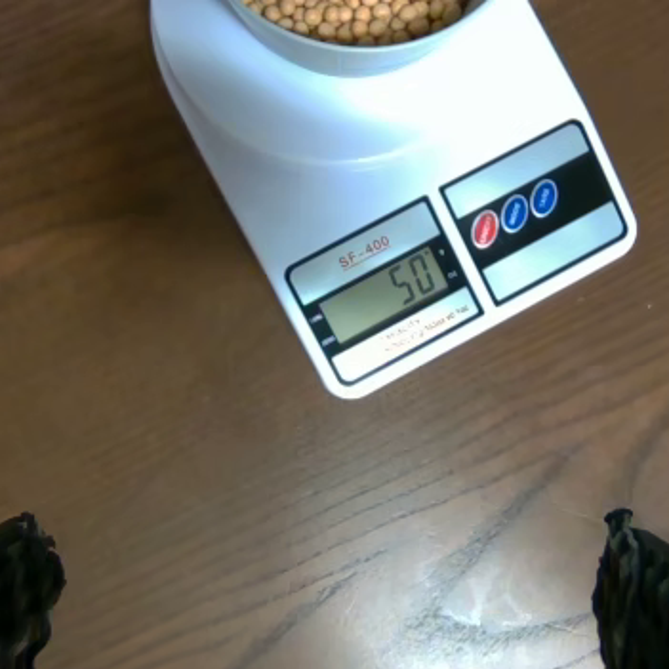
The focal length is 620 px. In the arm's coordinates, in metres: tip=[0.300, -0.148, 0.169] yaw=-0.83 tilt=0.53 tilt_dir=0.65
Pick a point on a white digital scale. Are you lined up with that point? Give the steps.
White digital scale: pixel (418, 182)
Going straight down, the gripper lands at: (308, 449)
Offset right in the image ≈ 0.042 m
Offset up in the image ≈ 0.112 m
Image right, in the arm's axes = (cos(yaw), sin(yaw)) = (cos(-0.83), sin(-0.83)) = (0.675, -0.738)
Image up, in the arm's axes = (-sin(yaw), cos(yaw)) = (0.738, 0.675)
Move = offset right · image right + offset up · image up = 0.042 · (0.675, -0.738) + 0.112 · (0.738, 0.675) = (0.111, 0.045) m
New position = tip + move = (0.300, -0.148) + (0.111, 0.045) = (0.411, -0.103) m
Distance to move = √(0.111² + 0.045²) = 0.120 m
Lined up (within 0.02 m)? 0.120 ≥ 0.02, so no
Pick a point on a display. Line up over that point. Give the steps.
Display: pixel (410, 279)
Going straight down, the gripper lands at: (308, 449)
Offset right in the image ≈ 0.041 m
Offset up in the image ≈ 0.071 m
Image right, in the arm's axes = (cos(yaw), sin(yaw)) = (cos(-0.83), sin(-0.83)) = (0.675, -0.738)
Image up, in the arm's axes = (-sin(yaw), cos(yaw)) = (0.738, 0.675)
Move = offset right · image right + offset up · image up = 0.041 · (0.675, -0.738) + 0.071 · (0.738, 0.675) = (0.080, 0.018) m
New position = tip + move = (0.300, -0.148) + (0.080, 0.018) = (0.380, -0.130) m
Distance to move = √(0.080² + 0.018²) = 0.082 m
Lined up already (within 0.02 m)? 0.082 ≥ 0.02, so no
